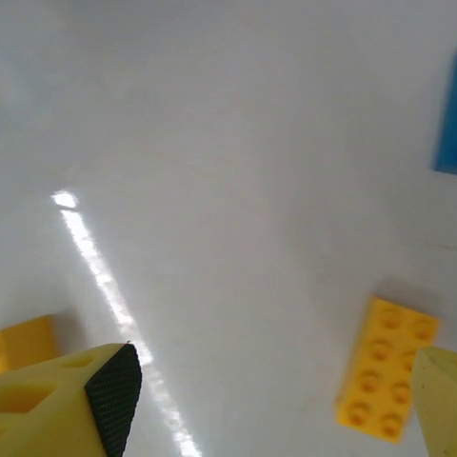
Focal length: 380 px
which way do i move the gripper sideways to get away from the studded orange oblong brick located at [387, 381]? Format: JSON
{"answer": "left"}
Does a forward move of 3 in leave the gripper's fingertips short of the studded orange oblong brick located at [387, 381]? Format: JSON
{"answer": false}
